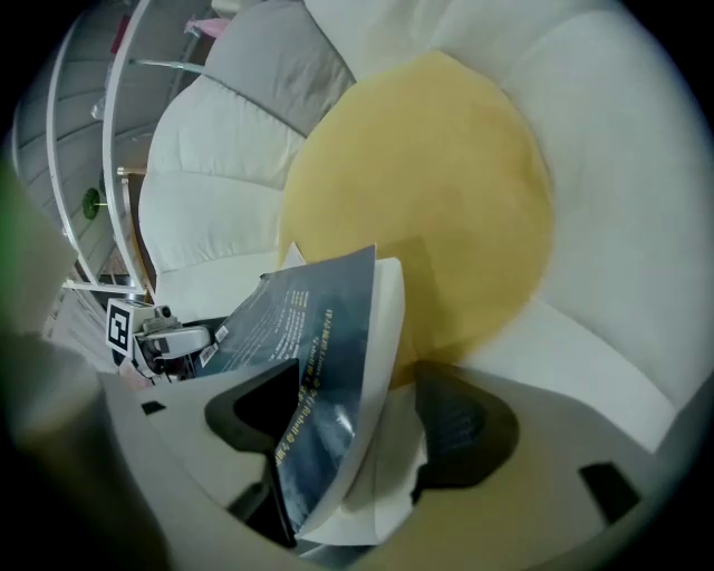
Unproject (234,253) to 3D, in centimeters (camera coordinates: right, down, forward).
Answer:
(-24.8, -6.0, 29.3)

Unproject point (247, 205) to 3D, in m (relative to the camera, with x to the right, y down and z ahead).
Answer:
(-0.211, -0.148, 0.270)

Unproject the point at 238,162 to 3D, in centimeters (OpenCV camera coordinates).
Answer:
(-21.7, -22.0, 22.8)

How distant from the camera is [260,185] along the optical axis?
10.71 inches

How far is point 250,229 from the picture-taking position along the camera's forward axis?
0.944 ft

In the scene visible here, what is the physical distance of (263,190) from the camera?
0.911ft

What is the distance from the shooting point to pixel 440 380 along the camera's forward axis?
6.6cm

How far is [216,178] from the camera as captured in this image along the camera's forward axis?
0.744ft

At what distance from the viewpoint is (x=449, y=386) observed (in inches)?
2.38

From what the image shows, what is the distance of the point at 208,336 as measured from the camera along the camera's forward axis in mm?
145

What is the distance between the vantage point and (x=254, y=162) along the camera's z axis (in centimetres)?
24.0

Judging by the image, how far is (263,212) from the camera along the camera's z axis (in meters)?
0.287
